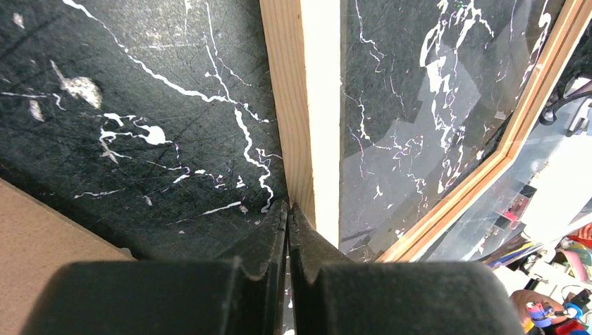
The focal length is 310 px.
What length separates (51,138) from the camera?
74 millimetres

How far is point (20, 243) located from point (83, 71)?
0.158 feet

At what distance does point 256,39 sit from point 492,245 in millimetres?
1032

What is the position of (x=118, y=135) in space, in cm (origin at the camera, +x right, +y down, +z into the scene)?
(-5.0, -0.9, 8.5)

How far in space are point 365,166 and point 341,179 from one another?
0.022m

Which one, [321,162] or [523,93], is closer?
[321,162]

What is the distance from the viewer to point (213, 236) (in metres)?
0.130

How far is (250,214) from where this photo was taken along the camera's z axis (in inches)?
5.46

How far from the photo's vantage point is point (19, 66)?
0.065 meters

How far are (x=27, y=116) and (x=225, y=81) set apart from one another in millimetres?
52

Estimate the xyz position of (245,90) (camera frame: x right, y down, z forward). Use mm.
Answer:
(-17, -27, 105)

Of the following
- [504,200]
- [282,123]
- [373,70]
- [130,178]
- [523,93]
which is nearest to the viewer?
[130,178]

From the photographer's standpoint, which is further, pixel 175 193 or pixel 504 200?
pixel 504 200

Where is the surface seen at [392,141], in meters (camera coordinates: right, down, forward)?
(0.061, -0.017, 0.193)

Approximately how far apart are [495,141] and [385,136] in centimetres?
25.8

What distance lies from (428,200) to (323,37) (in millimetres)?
251

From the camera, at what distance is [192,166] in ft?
0.348

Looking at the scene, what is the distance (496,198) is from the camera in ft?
1.943

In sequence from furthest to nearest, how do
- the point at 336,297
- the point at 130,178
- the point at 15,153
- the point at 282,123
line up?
the point at 282,123 > the point at 130,178 > the point at 15,153 > the point at 336,297

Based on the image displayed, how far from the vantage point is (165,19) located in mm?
78

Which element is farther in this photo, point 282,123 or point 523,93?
point 523,93

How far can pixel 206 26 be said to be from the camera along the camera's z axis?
8.6 cm

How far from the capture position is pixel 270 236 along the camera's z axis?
0.096 meters
